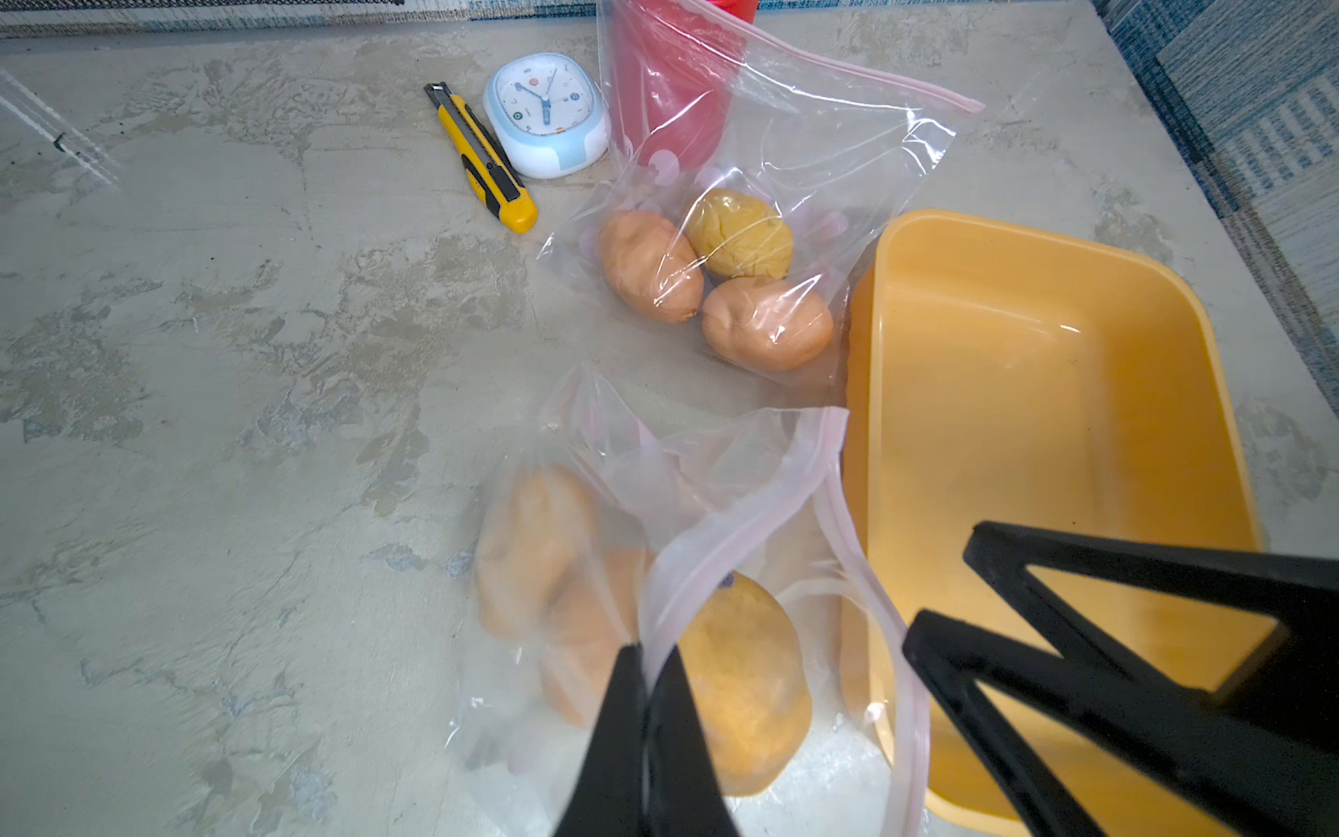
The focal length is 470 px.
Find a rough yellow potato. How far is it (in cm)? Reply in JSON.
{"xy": [736, 231], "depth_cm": 33.3}
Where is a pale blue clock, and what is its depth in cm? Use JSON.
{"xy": [546, 111], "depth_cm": 39.4}
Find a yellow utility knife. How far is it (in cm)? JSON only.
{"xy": [490, 172], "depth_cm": 38.4}
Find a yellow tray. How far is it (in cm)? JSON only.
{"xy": [1039, 405], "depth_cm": 38.3}
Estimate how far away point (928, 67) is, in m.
0.498
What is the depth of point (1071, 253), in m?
0.346
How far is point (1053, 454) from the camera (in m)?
0.372
